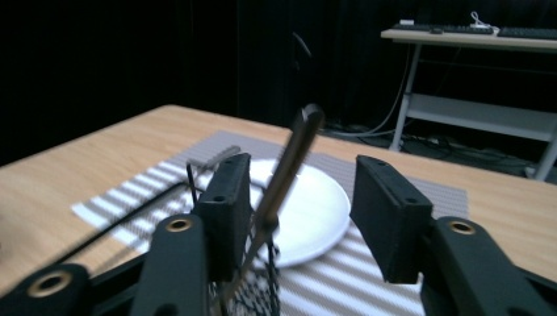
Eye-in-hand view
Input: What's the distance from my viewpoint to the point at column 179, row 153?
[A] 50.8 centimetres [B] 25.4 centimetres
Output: A
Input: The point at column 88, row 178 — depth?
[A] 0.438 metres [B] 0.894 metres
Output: A
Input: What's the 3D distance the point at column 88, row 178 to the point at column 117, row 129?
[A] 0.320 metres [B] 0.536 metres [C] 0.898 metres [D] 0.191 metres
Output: D
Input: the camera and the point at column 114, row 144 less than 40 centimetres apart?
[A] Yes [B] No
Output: B
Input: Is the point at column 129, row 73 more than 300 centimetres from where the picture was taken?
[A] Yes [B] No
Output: B
